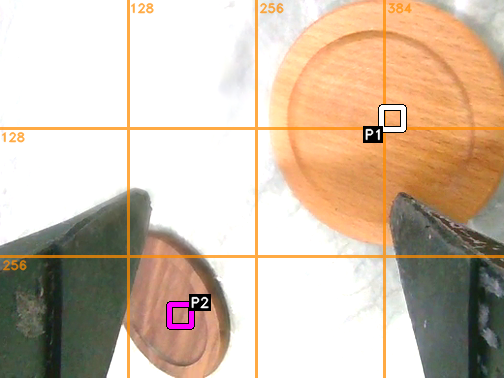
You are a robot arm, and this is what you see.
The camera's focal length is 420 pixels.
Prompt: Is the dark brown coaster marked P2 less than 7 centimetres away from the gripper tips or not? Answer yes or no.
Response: no

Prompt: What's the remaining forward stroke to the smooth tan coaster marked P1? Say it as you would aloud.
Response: two centimetres

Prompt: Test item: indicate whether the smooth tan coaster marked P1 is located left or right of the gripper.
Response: right

